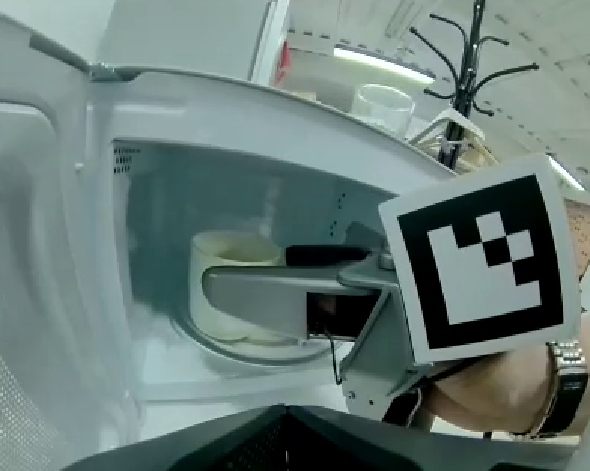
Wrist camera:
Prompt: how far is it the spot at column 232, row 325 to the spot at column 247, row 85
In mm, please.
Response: 188

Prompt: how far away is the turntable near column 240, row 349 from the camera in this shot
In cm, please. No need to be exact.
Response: 20

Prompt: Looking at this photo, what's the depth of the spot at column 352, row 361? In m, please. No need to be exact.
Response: 0.11

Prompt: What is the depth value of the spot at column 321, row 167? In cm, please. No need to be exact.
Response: 14

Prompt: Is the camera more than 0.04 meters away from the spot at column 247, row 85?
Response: yes

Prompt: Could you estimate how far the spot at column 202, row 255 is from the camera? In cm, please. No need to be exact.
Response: 18

